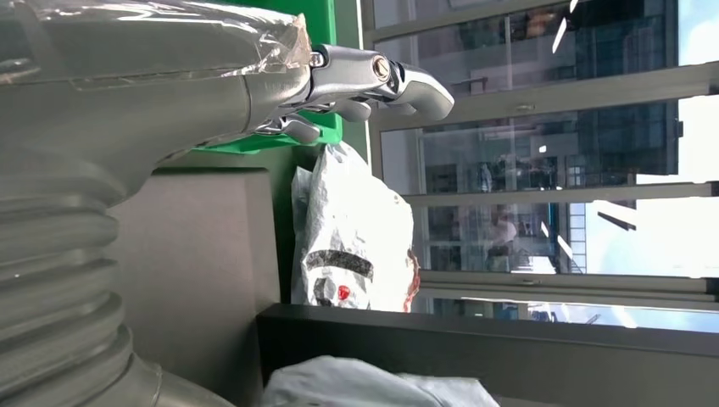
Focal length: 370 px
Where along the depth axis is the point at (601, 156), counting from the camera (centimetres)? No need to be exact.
I'd say 192 cm.
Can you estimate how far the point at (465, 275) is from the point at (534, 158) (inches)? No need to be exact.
I'd say 31 in.
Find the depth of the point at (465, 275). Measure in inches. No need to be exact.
Somewhere near 88 in.
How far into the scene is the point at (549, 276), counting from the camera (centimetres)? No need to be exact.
Maybe 205 cm.
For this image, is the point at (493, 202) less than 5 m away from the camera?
yes
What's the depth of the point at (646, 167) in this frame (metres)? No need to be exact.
I'd estimate 1.85 m.
